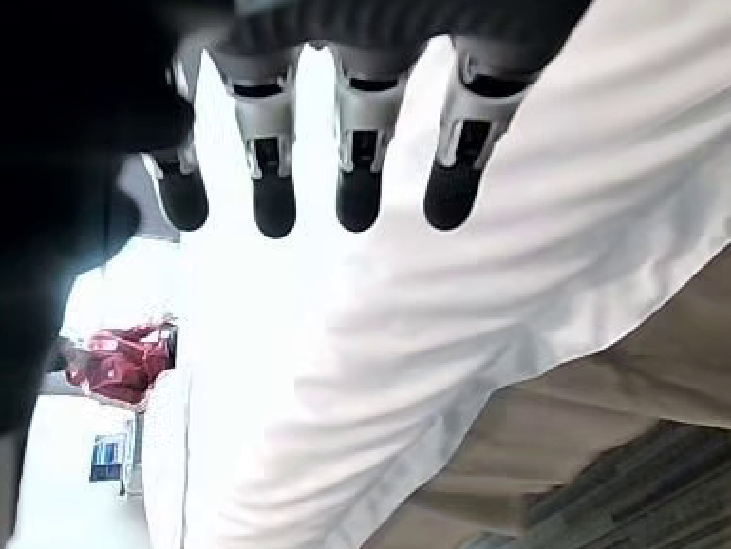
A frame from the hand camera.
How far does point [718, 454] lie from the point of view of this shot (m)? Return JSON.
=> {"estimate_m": 0.730}
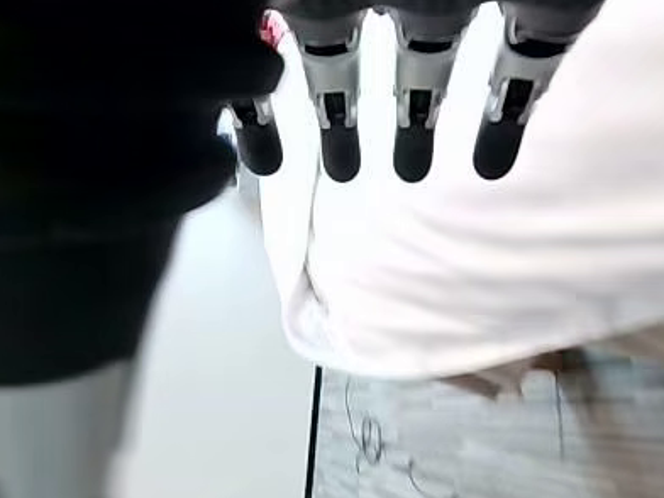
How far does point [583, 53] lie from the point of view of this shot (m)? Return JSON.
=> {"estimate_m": 0.211}
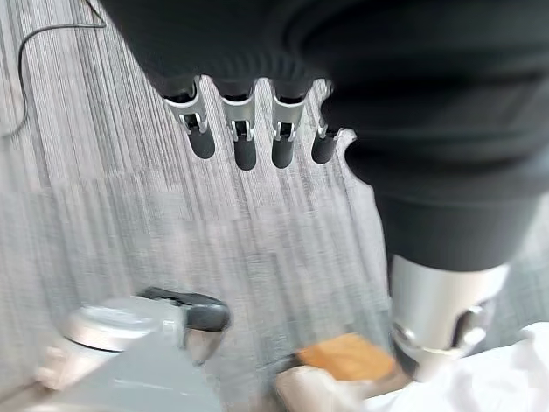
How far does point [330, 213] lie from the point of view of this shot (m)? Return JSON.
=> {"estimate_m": 0.709}
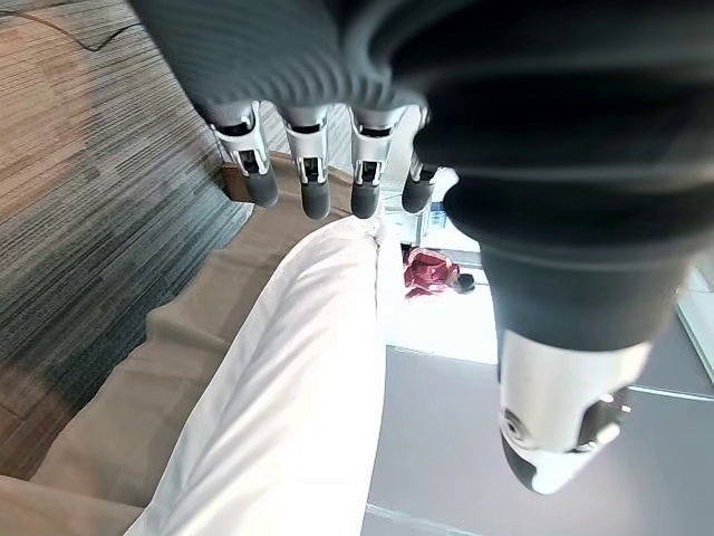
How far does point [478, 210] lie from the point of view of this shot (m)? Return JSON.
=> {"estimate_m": 0.068}
